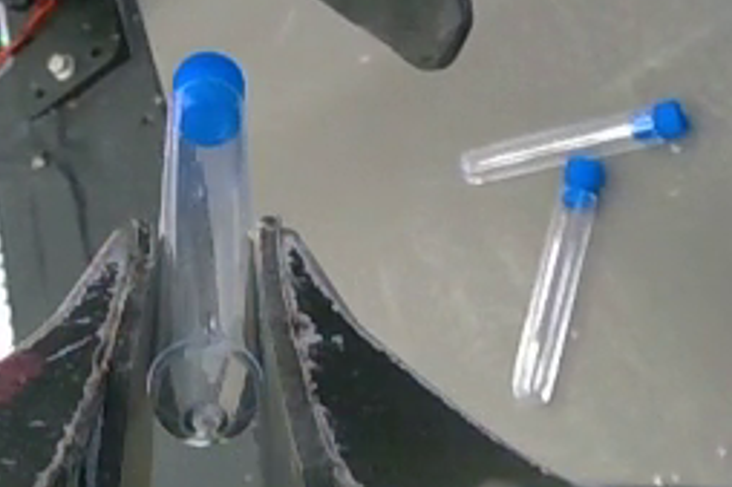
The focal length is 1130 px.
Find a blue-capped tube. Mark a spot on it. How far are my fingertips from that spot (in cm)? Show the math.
Where the fingertips would meet: pixel (213, 255), depth ~ 14.9 cm
Blue-capped tube: pixel (661, 122), depth ~ 38.7 cm
Ahead = object depth - fingertip depth = 38.7 - 14.9 = 23.8 cm
Right of the fingertips ~ 14.8 cm
Down from the fingertips ~ -1.3 cm
Distance = sqrt(ahead**2 + right**2 + down**2) = sqrt(23.8**2 + 14.8**2 + (-1.3)**2) = 28.1 cm
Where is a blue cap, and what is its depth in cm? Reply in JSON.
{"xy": [206, 85], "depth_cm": 17.9}
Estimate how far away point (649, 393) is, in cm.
36.5
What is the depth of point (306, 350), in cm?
10.0
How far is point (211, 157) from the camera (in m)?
0.160
